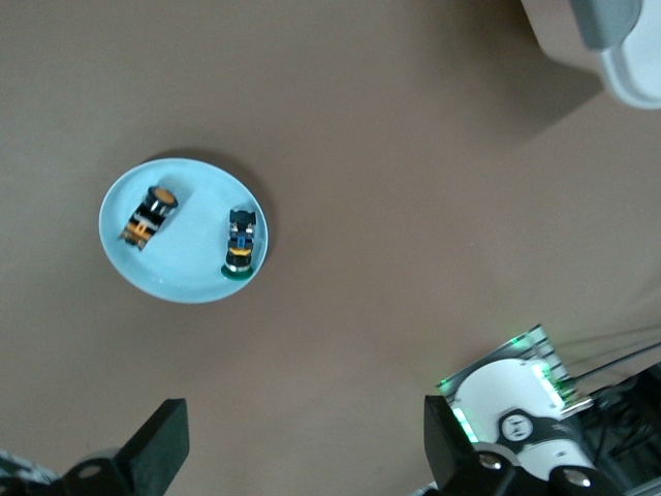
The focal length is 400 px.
pixel [566, 195] camera distance - 52.2 centimeters.
deeper of pixel [282, 37] and pixel [535, 423] - Pixel [535, 423].
deeper of pixel [511, 222] and pixel [50, 118] - Pixel [511, 222].
distance camera to pixel [211, 116] - 41.4 centimeters.
lens-to-pixel [169, 365] distance - 57.0 centimeters.
